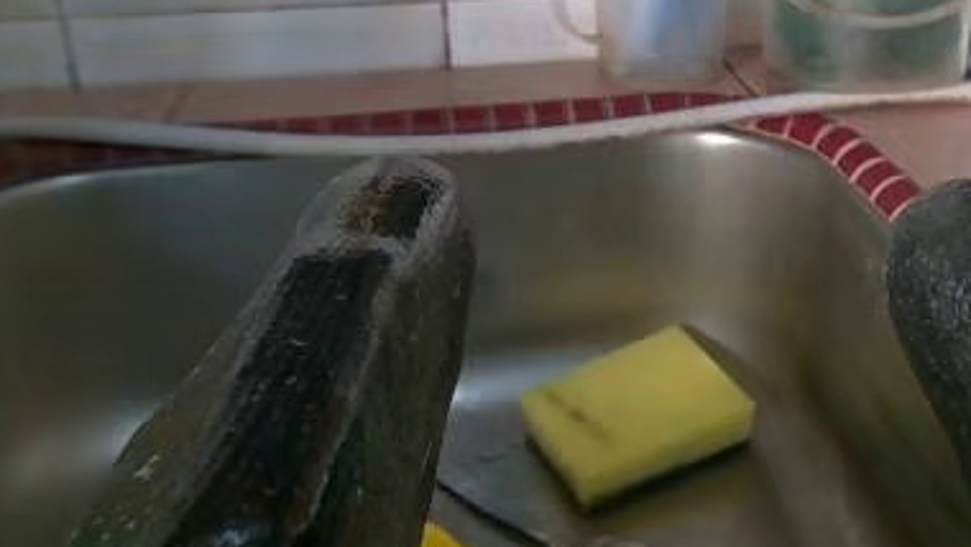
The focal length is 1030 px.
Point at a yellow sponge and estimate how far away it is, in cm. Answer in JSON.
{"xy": [640, 415], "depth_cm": 47.9}
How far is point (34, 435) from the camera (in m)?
0.44
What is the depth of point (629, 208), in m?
0.50
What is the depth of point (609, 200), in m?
0.49
